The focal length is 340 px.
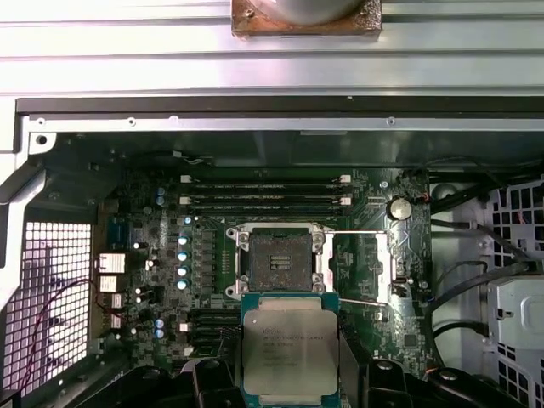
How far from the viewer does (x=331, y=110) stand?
0.18 meters

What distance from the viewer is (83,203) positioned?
26.1 cm

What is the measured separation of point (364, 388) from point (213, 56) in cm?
33.6

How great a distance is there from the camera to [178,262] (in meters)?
0.32

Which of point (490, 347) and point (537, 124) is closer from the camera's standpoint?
point (537, 124)

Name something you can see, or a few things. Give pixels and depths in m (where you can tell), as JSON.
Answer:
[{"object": "socket", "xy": [275, 262], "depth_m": 0.317}, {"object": "cover", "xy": [376, 265]}, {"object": "cpu", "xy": [291, 352], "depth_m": 0.152}]

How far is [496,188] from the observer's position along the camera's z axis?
0.32m

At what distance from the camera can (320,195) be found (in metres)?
0.32

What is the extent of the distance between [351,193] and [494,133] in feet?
0.50

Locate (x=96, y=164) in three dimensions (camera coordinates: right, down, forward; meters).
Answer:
(-0.128, -0.032, 0.247)

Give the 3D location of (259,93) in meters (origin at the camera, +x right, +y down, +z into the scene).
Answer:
(-0.011, -0.117, 0.344)

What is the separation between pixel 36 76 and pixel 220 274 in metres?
0.28

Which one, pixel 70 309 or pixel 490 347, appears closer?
pixel 70 309

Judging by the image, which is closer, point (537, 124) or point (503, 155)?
point (537, 124)

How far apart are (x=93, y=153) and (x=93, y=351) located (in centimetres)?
17.3

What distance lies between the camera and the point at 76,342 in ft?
0.88

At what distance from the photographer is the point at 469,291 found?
327 millimetres

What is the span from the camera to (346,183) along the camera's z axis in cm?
30.9
